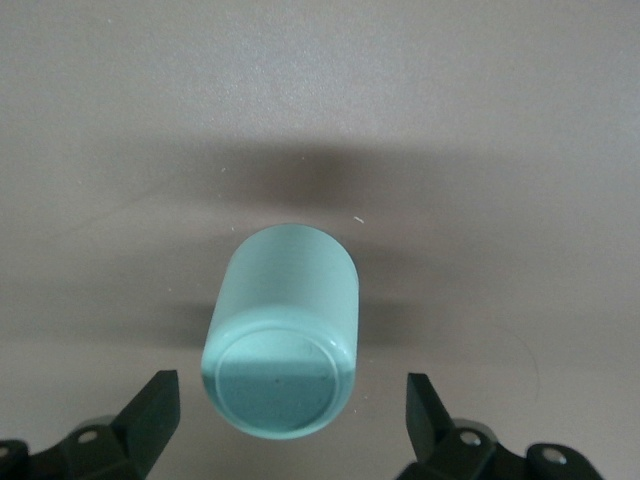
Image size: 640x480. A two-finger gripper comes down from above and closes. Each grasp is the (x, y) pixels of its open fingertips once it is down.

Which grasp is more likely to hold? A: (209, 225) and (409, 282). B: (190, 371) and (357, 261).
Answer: B

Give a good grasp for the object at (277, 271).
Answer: [[193, 310], [375, 341]]

